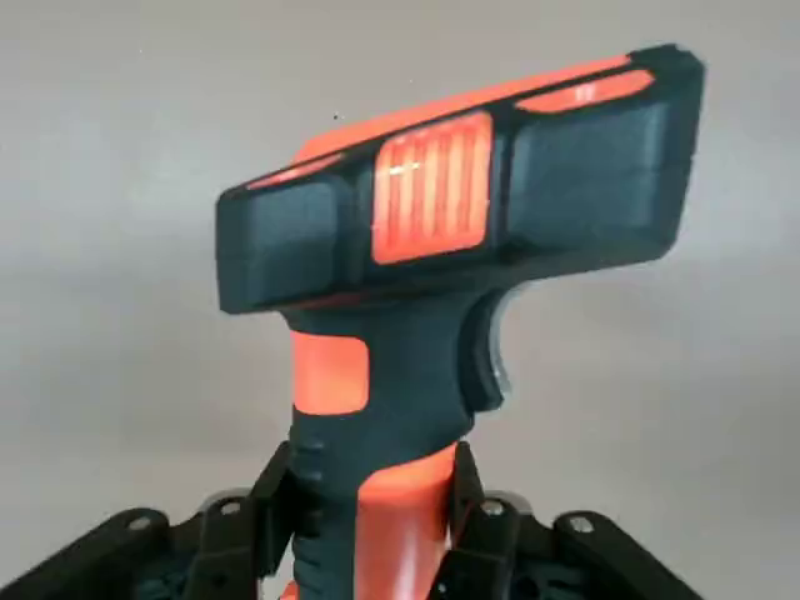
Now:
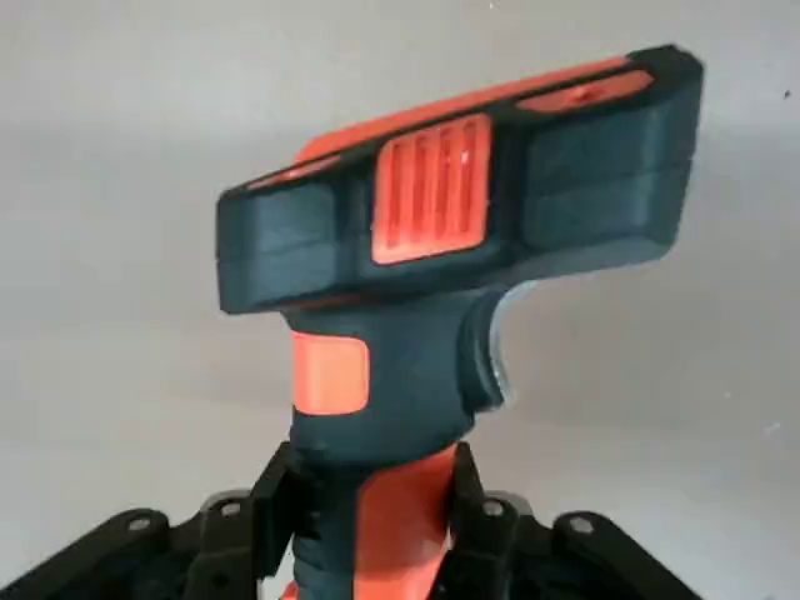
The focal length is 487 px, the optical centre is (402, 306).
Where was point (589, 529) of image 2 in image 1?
on the gripper
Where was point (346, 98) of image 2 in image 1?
[42, 105]
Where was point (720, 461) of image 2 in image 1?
hidden
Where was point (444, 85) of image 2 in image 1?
[109, 100]
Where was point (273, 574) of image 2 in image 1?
on the gripper
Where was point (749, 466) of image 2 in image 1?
hidden
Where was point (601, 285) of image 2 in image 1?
hidden
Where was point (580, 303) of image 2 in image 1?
hidden
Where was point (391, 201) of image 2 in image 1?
moved
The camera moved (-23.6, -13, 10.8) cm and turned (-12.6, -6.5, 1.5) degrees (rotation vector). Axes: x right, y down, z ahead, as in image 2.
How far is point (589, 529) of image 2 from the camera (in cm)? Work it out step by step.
Same point in image 1: it moves with the camera, so can't triangulate
Depth: about 9.7 cm
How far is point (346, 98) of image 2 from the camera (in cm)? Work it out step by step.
Same point in image 1: (42, 105)
Lens distortion: small
With the camera's turn undone = (42, 105) rotated by (12.6, 6.5, -1.5) degrees = (79, -3)
Shift in x = 79 - 346 = -267 px
Pixels from centre = 79 - 402 = -323 px
Depth = (focal length * move right - pixels from centre * move ahead) / shift = (487 * (-23.6) - (-323) * 10.8) / (-267) = (-11493.2 - (-3488.4)) / (-267) = -8004.8 / (-267) = 30.0 cm
